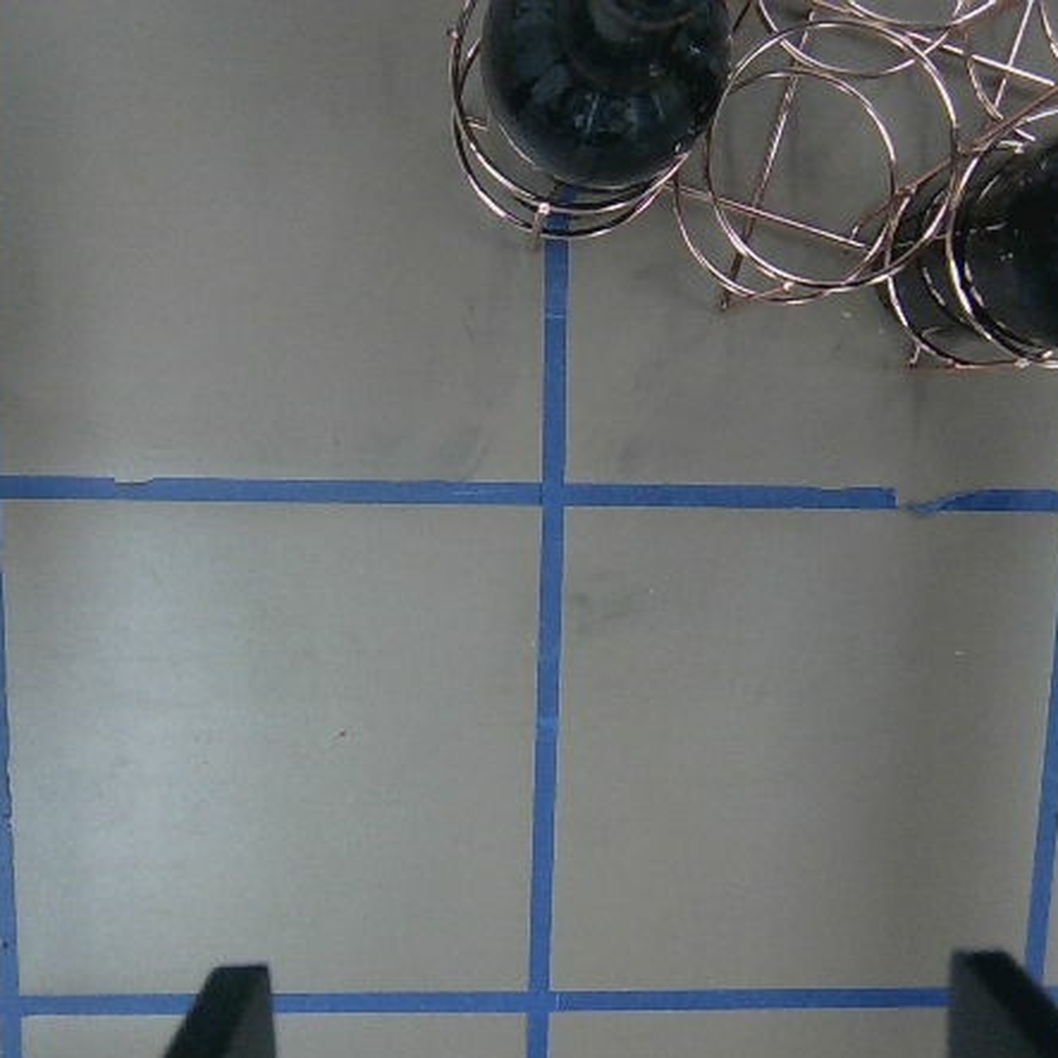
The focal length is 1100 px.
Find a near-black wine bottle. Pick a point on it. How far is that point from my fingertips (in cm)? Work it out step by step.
Where the fingertips would meet: at (604, 981), depth ≈ 16.0 cm
Near-black wine bottle: at (603, 89), depth ≈ 29.3 cm
Ahead = object depth - fingertip depth = 29.3 - 16.0 = 13.3 cm
Right of the fingertips ≈ 0.8 cm
Down from the fingertips ≈ -18.7 cm
Straight-line distance = √(ahead² + right² + down²) = √(13.3² + 0.8² + (-18.7)²) = 23.0 cm
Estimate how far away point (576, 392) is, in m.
0.478
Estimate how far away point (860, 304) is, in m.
0.480
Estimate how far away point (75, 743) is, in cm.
48.9
